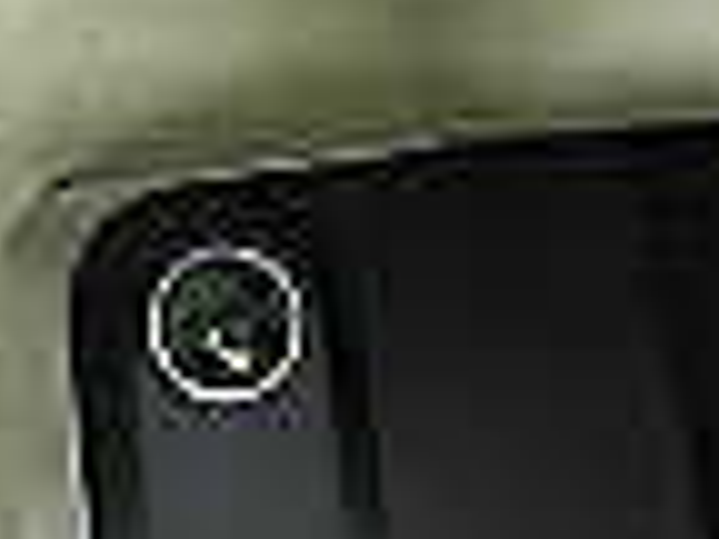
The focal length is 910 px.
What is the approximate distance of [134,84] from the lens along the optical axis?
1.959 ft

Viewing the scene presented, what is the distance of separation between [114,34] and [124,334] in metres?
0.360

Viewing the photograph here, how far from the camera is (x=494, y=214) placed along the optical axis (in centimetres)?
35.2

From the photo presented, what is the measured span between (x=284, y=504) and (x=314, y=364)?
48 mm

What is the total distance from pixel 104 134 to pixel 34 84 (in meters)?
0.055

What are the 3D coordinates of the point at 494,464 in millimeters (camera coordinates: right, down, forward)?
(48, 70, 333)

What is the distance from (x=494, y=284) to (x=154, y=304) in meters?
0.128

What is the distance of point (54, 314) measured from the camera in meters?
0.300

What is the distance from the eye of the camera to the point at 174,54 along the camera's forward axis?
0.607 meters

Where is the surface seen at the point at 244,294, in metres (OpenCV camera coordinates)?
(-0.039, 0.008, 0.302)

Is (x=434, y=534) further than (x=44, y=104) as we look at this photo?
No

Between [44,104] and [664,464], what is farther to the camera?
[44,104]

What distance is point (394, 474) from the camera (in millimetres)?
321

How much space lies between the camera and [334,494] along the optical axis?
31.3 cm

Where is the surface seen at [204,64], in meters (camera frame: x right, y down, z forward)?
(-0.107, -0.141, 0.614)

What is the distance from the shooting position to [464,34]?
2.234 ft

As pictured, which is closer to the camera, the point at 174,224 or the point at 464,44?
the point at 174,224

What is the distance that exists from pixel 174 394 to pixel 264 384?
3.0 cm

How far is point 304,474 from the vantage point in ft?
1.018

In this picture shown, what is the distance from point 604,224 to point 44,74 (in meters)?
0.386

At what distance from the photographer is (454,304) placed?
340mm
